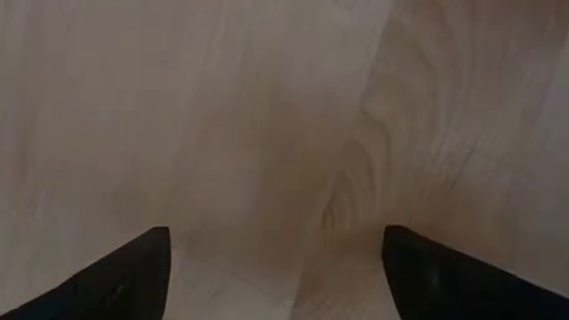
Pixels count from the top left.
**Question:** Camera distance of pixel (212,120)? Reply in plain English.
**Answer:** Along the camera's viewing axis, pixel (212,120) is 10.0 cm out.

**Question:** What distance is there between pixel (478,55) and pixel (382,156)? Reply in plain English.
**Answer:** From pixel (478,55) to pixel (382,156) it is 3.1 cm.

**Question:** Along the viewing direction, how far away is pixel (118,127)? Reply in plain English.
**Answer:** The depth at pixel (118,127) is 10.1 cm.

